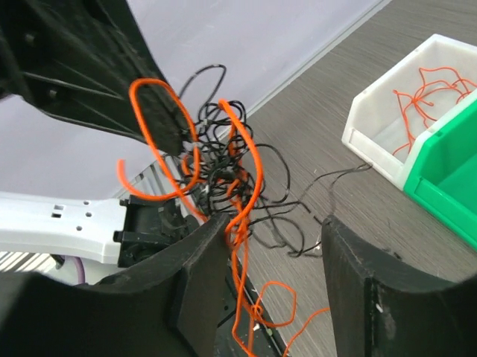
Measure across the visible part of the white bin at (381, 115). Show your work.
Actual size ≈ 18.6 cm
Edges: (363, 159), (470, 44)
Size in the image = sqrt((470 - 363)^2 + (159 - 44)^2) = 157 px
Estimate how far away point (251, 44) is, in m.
0.66
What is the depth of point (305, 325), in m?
0.37
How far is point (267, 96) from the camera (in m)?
0.68
